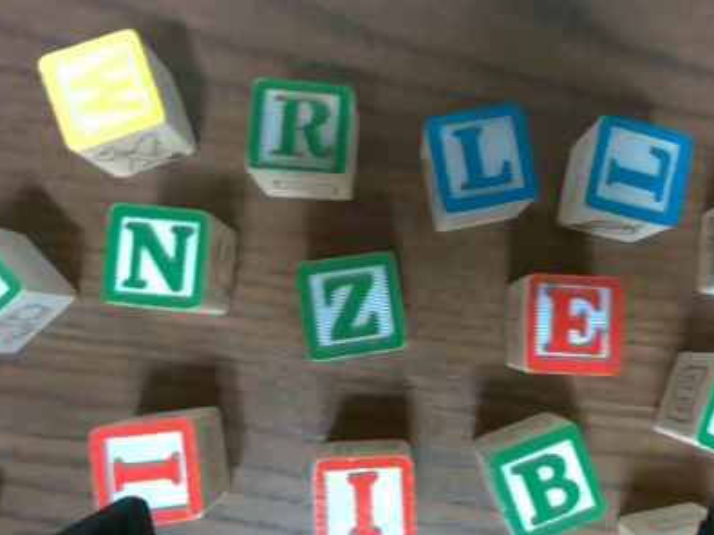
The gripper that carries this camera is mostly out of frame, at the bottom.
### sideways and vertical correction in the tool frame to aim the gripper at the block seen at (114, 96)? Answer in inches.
Left by 4 in, up by 2 in.

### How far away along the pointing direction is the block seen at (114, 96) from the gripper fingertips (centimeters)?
~12 cm.

